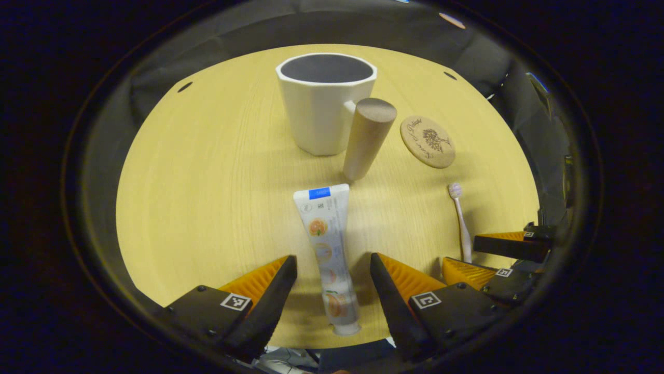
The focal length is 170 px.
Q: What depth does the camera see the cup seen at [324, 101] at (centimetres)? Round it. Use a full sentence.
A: In camera coordinates, the cup seen at [324, 101] has a depth of 10 centimetres.
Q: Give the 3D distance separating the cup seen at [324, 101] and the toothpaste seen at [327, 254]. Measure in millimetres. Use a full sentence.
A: Going straight from the cup seen at [324, 101] to the toothpaste seen at [327, 254] covers 152 millimetres.
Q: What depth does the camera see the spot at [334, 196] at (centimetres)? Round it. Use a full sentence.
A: The depth of the spot at [334, 196] is 17 centimetres.
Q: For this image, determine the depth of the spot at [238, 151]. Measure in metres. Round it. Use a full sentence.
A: The distance between the lens and the spot at [238, 151] is 0.18 metres.
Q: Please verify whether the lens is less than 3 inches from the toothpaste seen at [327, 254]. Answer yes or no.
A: No.
